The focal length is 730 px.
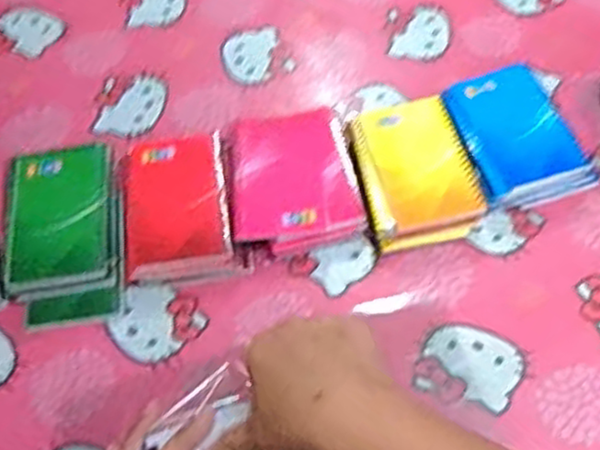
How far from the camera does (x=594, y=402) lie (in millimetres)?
575

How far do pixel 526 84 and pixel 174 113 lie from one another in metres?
0.353

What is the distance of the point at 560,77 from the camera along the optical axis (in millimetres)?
747

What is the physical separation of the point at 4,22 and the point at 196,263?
40.6cm

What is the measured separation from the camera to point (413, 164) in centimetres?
67.5

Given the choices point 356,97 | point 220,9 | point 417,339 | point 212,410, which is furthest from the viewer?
point 220,9

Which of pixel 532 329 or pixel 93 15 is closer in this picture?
pixel 532 329

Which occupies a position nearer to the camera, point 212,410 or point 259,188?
point 212,410

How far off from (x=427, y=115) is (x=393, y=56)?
119 millimetres

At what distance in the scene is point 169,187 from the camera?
0.661m

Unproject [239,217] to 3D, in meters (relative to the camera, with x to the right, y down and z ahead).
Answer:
(-0.053, -0.007, 0.643)

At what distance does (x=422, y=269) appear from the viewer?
25.42 inches

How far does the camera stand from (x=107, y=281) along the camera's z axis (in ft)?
2.106

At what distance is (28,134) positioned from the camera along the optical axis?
0.746 meters

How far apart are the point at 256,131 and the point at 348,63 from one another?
0.138m

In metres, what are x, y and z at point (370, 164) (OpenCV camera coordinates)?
(0.066, -0.056, 0.673)

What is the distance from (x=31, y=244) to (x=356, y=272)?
10.98 inches

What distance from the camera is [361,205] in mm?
650

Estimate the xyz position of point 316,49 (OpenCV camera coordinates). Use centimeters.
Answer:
(1.8, -19.1, 78.8)

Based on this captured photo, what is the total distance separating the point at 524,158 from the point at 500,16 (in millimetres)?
226

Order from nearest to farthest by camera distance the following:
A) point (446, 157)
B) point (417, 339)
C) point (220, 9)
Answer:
point (417, 339) → point (446, 157) → point (220, 9)

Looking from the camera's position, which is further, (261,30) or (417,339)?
(261,30)

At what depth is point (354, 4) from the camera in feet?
2.712
